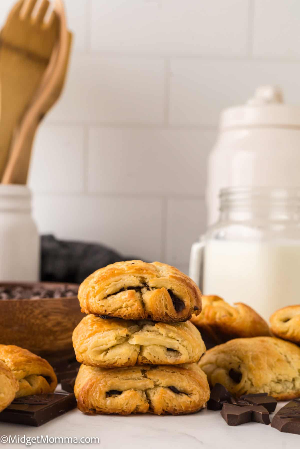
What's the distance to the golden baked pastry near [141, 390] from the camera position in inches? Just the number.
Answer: 20
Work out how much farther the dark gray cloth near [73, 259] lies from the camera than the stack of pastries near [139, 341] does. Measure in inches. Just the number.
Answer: 12
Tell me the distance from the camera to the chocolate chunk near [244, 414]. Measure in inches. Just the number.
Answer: 19
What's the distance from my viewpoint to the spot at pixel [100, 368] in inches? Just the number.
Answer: 20
